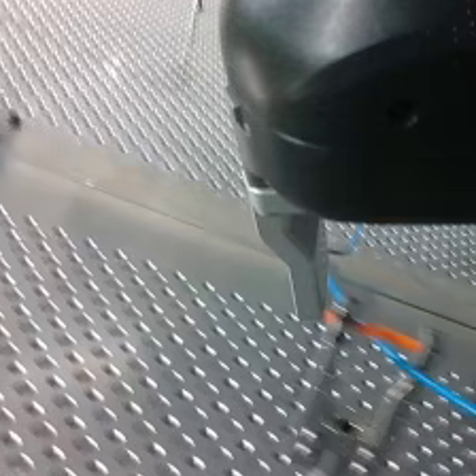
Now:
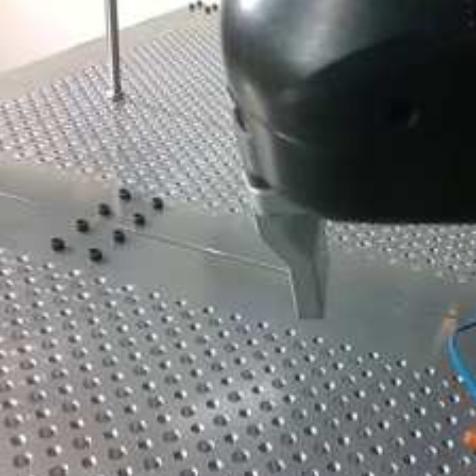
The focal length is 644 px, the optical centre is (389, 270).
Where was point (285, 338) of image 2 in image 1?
[144, 271]
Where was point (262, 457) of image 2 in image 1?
[105, 379]
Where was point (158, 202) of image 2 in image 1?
[16, 121]
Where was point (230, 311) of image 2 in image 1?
[83, 235]
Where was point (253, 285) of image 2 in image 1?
[115, 216]
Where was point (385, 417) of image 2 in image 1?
[242, 354]
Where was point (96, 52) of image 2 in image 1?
out of view
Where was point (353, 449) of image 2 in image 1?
[205, 380]
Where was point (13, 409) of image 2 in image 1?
out of view
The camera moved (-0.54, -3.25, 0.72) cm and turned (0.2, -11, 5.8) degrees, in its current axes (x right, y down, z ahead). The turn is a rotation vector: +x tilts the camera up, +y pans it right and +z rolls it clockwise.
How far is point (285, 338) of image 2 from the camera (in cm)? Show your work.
Same point in image 1: (144, 271)
Lens distortion: small
Corrected for the turn = (144, 271) rotated by (-0.2, 11, -5.8) degrees = (279, 291)
Parallax in y = 291 - 338 = -47 px
Pixels from centre = 291 - 270 = 21 px
Depth = (focal length * move down - pixels from centre * move ahead) / parallax = (644 * (-3.25) - 21 * 0.72) / (-47) = (-2093 - 15.12) / (-47) = -2108.12 / (-47) = 44.9 cm
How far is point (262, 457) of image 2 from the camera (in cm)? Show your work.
Same point in image 1: (105, 379)
Lens distortion: small
Corrected for the turn = (105, 379) rotated by (-0.2, 11, -5.8) degrees = (254, 395)
Parallax in y = 395 - 457 = -62 px
Pixels from centre = 395 - 270 = 125 px
Depth = (focal length * move down - pixels from centre * move ahead) / parallax = (644 * (-3.25) - 125 * 0.72) / (-62) = (-2093 - 90) / (-62) = -2183 / (-62) = 35.2 cm
